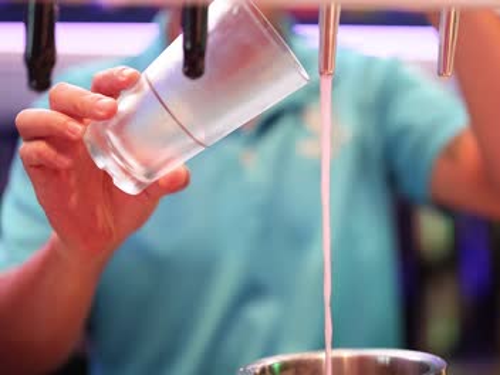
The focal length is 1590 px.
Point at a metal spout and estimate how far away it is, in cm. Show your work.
Position in the image: (448, 41)
Opposite edges: (445, 75), (452, 7)
Apparent span = sqrt((452 - 445)**2 + (75 - 7)**2) = 68 px
Real span ~ 6.0 cm
Depth = focal length * real span / apparent span = 1590 * 6.0 / 68 = 140.3 cm
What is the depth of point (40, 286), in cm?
183.0
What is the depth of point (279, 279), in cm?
206.3
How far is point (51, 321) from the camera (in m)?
1.888
